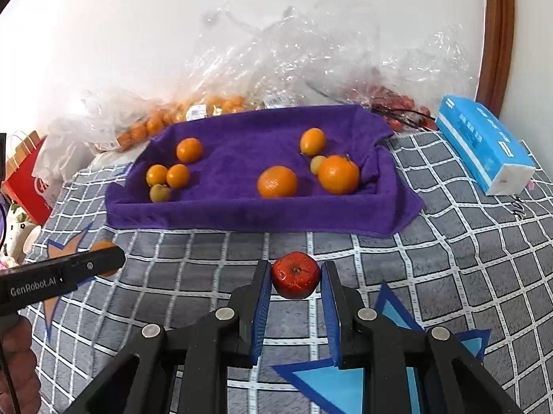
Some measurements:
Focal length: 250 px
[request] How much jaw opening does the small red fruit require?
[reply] 0.9 in
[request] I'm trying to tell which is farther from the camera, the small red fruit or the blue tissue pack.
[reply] the blue tissue pack
